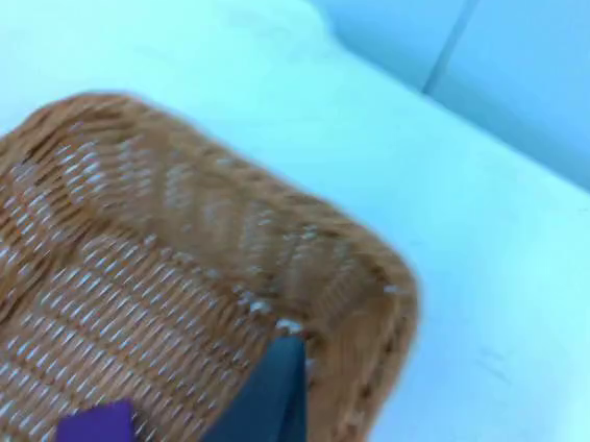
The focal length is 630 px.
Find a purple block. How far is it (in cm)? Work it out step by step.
Position in the image: (105, 423)
Edges: (59, 421), (131, 421)
Span in the image = 131 − 59 = 72 px
Actual span ≈ 4.3 cm
Depth = focal length × actual span / span in the image = 630 × 4.3 / 72 = 37.6 cm
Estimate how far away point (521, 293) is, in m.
0.517
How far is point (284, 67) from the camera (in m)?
0.594
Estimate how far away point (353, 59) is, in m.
0.617
